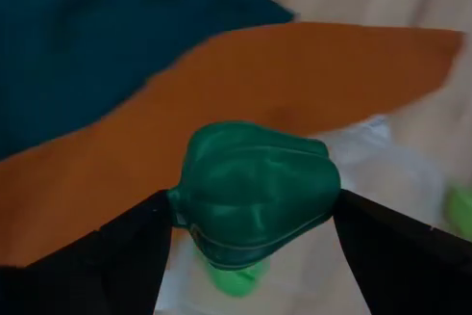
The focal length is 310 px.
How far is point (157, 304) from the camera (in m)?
0.267
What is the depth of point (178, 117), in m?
0.200
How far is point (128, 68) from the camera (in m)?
0.244
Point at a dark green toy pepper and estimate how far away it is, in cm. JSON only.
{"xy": [254, 203], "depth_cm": 8.6}
